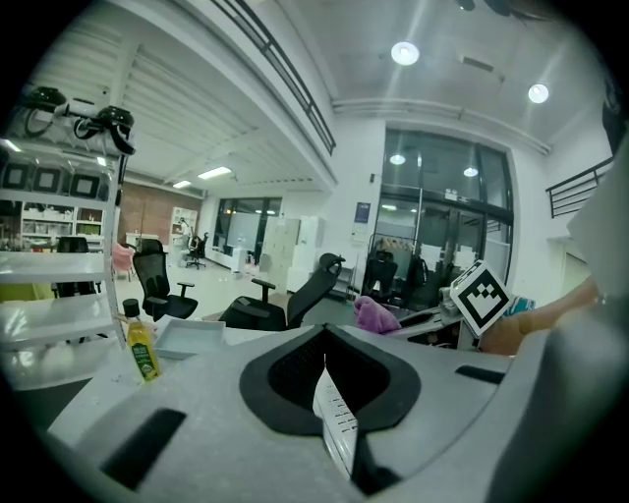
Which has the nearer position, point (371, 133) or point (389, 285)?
point (389, 285)

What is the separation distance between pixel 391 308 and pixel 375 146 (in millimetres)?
3704

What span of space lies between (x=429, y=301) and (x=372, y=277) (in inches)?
63.95

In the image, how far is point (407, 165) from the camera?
2972mm

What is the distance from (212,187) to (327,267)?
5.764 meters

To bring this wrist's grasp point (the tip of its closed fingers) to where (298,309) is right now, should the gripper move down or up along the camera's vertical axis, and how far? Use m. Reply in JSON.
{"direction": "down", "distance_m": 0.362}

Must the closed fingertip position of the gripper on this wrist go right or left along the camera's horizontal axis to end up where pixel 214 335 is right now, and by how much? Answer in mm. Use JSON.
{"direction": "left", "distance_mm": 356}

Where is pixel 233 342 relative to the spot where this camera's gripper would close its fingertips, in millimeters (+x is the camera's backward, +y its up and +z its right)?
(-282, -234, -287)

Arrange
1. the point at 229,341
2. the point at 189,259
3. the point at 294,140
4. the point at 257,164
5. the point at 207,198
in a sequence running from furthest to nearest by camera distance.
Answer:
the point at 207,198 → the point at 189,259 → the point at 257,164 → the point at 294,140 → the point at 229,341

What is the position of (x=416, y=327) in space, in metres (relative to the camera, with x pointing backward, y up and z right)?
(-0.181, -0.109, 0.138)

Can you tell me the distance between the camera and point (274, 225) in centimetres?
333.4

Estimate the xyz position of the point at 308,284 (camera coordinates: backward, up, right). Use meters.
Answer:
(-1.315, -0.289, -0.115)

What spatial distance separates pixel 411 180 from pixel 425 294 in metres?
2.594

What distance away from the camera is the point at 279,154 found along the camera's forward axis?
2425 mm

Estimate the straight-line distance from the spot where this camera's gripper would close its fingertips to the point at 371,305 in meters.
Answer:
0.141

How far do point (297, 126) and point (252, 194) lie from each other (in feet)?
10.648

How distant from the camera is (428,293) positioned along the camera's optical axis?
9.027 ft

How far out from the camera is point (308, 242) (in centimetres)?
310.3

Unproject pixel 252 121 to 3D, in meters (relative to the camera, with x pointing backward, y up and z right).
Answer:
(-1.547, 1.815, -0.951)

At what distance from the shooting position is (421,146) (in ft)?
9.362

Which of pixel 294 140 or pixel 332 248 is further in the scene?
pixel 332 248

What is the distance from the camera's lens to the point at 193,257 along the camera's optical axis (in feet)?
12.349

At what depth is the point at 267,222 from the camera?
11.161 ft

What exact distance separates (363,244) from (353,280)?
79.0 centimetres

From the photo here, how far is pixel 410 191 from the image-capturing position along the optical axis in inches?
115.14

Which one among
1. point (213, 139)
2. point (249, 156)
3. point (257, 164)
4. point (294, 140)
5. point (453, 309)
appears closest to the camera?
point (453, 309)

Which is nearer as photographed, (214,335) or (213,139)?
(214,335)
